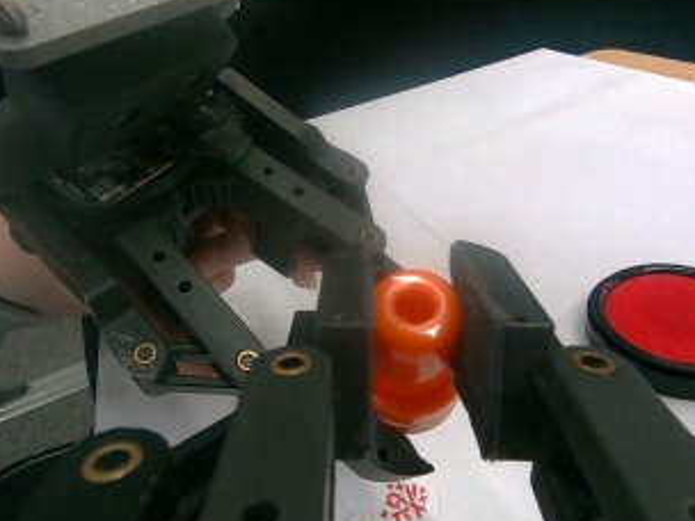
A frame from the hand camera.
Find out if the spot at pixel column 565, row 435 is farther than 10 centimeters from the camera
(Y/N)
N.
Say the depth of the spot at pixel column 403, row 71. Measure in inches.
27.2 inches.
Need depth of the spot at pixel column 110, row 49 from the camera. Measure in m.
I'd estimate 0.093 meters.
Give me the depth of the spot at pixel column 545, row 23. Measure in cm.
Close to 81.7 centimeters.
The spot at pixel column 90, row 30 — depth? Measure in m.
That's 0.078 meters.
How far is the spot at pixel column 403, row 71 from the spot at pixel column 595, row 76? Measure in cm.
About 29.1 centimeters.
